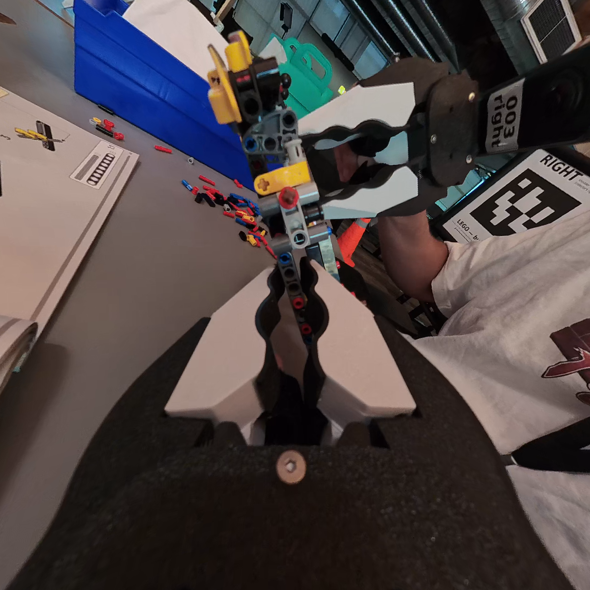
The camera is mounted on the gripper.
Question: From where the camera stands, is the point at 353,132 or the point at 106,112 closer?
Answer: Of the two, the point at 353,132 and the point at 106,112, the one nearest the camera is the point at 353,132.

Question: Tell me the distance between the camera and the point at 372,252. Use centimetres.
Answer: From the look of it, the point at 372,252 is 371.4 cm from the camera.

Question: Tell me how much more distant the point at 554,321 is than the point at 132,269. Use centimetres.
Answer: The additional distance from the camera to the point at 554,321, beyond the point at 132,269, is 7.2 cm.

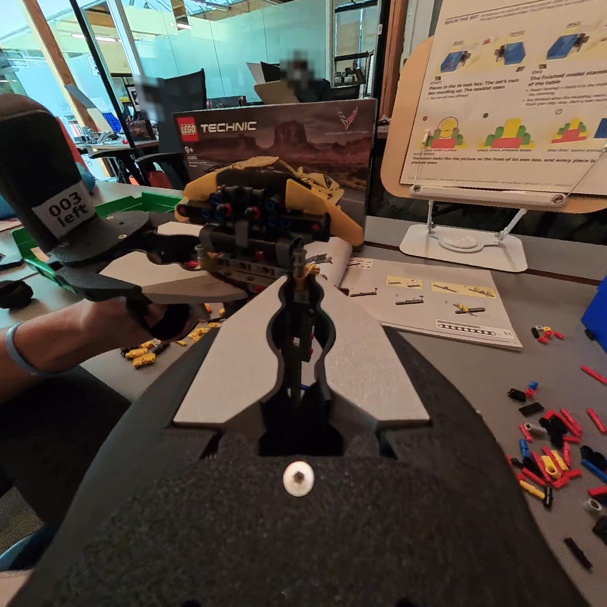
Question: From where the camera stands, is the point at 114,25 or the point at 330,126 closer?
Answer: Of the two, the point at 114,25 and the point at 330,126, the one nearest the camera is the point at 330,126.

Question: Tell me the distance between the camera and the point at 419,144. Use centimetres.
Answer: From the look of it, the point at 419,144 is 44.1 cm from the camera.

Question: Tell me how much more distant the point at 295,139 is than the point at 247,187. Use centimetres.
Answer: The additional distance from the camera to the point at 295,139, beyond the point at 247,187, is 32.6 cm.

